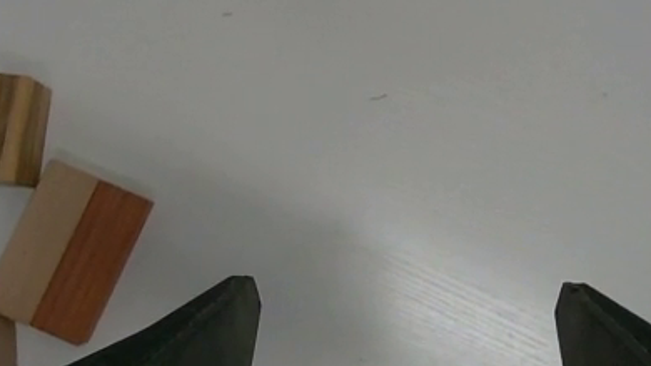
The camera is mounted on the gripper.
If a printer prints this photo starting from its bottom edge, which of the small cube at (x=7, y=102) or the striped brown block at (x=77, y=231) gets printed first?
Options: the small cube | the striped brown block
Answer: the striped brown block
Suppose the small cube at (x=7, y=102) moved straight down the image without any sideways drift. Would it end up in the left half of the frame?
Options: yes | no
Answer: yes
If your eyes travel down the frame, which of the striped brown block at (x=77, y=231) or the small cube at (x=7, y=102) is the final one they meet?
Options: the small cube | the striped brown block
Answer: the striped brown block
